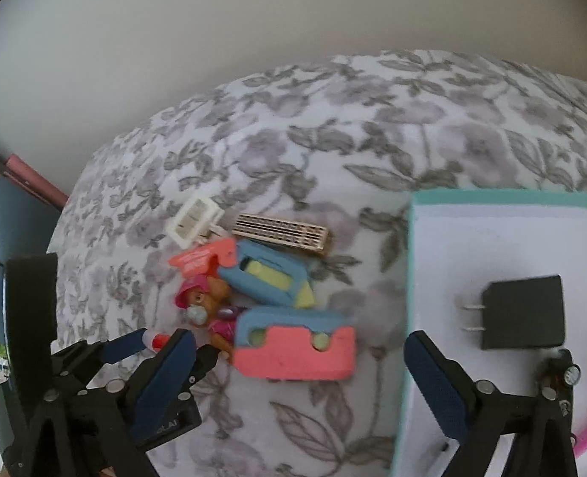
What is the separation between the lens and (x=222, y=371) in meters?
0.177

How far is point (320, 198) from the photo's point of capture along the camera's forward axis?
209mm

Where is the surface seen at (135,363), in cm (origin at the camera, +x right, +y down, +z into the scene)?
(-16.5, 12.6, 21.2)

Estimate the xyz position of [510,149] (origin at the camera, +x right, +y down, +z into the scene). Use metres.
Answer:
(0.185, -0.081, 0.157)

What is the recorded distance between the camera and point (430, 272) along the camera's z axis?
151 millimetres

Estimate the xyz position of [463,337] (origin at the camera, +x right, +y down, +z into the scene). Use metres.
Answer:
(0.103, 0.059, 0.126)

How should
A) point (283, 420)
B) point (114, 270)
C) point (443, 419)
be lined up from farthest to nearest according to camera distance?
point (114, 270), point (283, 420), point (443, 419)

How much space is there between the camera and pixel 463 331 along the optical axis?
0.127 m

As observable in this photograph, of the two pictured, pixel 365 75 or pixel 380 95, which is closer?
pixel 380 95

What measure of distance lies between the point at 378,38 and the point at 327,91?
149 mm

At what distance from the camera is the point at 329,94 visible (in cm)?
27.0

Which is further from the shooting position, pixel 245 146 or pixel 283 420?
pixel 245 146

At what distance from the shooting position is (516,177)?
5.96 inches

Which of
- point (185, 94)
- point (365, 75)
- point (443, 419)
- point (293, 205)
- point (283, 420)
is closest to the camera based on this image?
point (443, 419)

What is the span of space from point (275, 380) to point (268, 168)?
0.185m

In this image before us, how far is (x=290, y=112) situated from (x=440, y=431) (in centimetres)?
32.4

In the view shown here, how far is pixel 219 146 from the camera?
30.0 cm

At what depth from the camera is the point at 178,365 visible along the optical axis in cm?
8.6

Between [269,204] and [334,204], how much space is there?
59 mm

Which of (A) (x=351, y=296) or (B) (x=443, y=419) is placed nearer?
(B) (x=443, y=419)

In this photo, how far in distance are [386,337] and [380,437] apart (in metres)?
0.066

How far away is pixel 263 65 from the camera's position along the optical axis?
37.2 centimetres

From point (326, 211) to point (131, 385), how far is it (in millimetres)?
175
